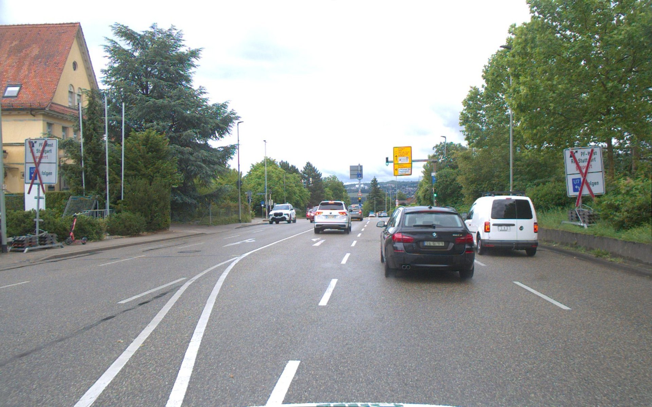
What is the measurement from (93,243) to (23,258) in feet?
19.7

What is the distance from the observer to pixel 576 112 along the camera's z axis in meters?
20.9

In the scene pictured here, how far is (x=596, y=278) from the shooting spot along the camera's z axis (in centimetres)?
1171

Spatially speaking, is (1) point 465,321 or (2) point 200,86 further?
(2) point 200,86

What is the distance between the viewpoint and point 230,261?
48.2ft

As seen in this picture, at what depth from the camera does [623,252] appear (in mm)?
14926

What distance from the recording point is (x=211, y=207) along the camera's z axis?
43.2m

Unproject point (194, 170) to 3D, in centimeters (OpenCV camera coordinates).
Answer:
(-997, -205, 3987)

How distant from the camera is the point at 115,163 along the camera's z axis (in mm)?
32199

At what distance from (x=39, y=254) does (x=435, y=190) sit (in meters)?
44.8

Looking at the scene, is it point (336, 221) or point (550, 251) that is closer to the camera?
point (550, 251)

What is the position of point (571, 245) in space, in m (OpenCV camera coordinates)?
(8.11, 1.45, 18.53)

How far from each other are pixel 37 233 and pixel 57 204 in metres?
14.0

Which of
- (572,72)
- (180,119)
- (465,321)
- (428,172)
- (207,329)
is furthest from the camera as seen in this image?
(428,172)

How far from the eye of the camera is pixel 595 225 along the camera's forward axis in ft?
56.8

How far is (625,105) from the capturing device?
19.1 metres

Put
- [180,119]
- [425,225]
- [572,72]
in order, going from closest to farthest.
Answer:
1. [425,225]
2. [572,72]
3. [180,119]

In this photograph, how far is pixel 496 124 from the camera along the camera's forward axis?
3140cm

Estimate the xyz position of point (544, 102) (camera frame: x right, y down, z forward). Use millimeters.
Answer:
(7734, -3380, 19896)

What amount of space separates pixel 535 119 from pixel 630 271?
328 inches

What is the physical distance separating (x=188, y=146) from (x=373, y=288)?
3449cm

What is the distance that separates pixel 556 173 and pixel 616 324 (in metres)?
21.2

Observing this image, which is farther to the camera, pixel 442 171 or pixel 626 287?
pixel 442 171
